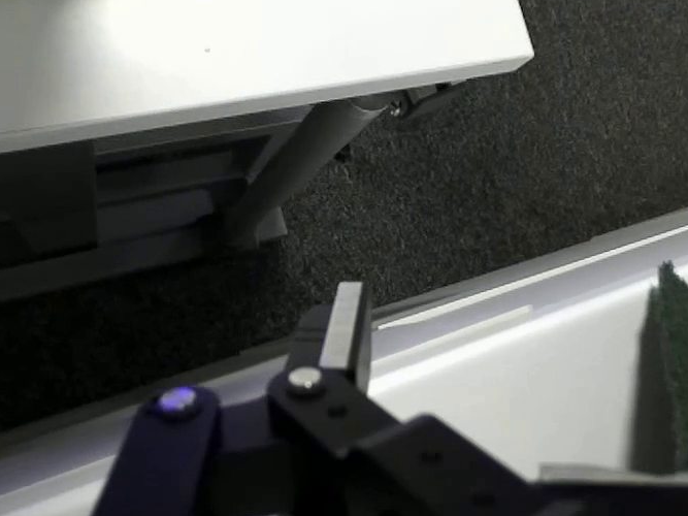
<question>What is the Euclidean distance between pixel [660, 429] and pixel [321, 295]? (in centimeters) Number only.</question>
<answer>91.8</answer>
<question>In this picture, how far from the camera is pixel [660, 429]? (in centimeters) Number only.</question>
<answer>21.6</answer>
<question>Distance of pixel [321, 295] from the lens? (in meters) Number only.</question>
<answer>1.124</answer>
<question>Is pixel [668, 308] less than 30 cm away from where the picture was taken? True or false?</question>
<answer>True.</answer>
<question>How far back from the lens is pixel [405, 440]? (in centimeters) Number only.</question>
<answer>9.5</answer>
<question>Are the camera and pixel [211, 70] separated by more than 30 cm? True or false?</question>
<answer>True.</answer>
